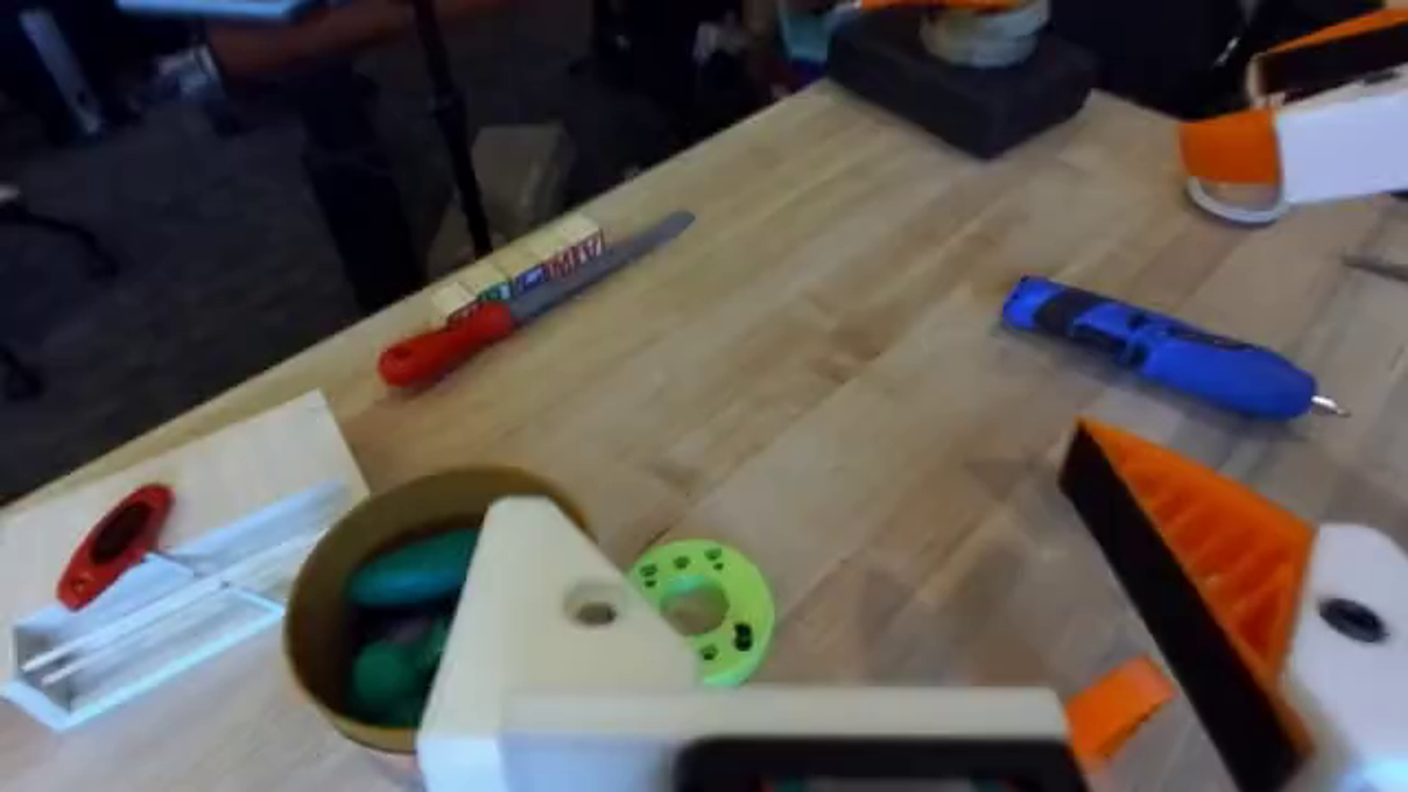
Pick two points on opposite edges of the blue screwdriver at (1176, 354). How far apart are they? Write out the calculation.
Actual size ≈ 4.5 cm
Edge pixels: (1166, 386), (1187, 324)
Size in pixels = √((1187 - 1166)² + (386 - 324)²) = 65 px
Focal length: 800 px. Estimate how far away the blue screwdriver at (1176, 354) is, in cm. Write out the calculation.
Depth = focal length × actual size / size in pixels = 800 × 4.5 / 65 = 55.4 cm
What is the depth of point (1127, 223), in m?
0.717
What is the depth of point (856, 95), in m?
0.877
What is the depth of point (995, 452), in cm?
54.0
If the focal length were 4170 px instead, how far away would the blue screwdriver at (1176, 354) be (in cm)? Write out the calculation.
Depth = focal length × actual size / size in pixels = 4170 × 4.5 / 65 = 288.7 cm
